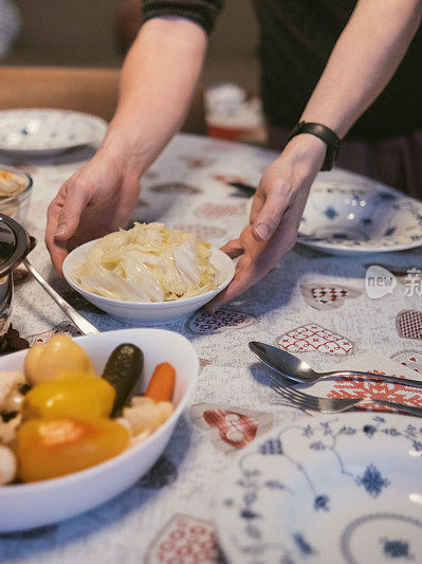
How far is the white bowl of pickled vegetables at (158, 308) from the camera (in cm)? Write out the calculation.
Edge pixels: (61, 270), (231, 280)
Actual span across the view: about 22.6 cm
Apparent span = sqrt((231 - 61)^2 + (280 - 270)^2) = 170 px
Focal length: about 620 px
Distance from the camera = focal length * actual span / apparent span = 620 * 22.6 / 170 = 82.4 cm
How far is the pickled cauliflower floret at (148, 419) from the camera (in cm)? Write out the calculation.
Edge pixels: (128, 447), (173, 407)
Actual span across the view: about 5.4 cm
Apparent span = sqrt((173 - 128)^2 + (447 - 407)^2) = 60 px
Distance from the camera = focal length * actual span / apparent span = 620 * 5.4 / 60 = 55.8 cm
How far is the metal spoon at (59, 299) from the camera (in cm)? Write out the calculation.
Edge pixels: (22, 263), (93, 334)
Actual span across the view: about 12.9 cm
Apparent span = sqrt((93 - 22)^2 + (334 - 263)^2) = 100 px
Distance from the camera = focal length * actual span / apparent span = 620 * 12.9 / 100 = 80.0 cm
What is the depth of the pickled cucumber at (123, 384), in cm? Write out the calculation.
Edge pixels: (140, 350), (110, 415)
Actual span across the view: about 7.1 cm
Apparent span = sqrt((140 - 110)^2 + (415 - 350)^2) = 72 px
Distance from the camera = focal length * actual span / apparent span = 620 * 7.1 / 72 = 61.1 cm
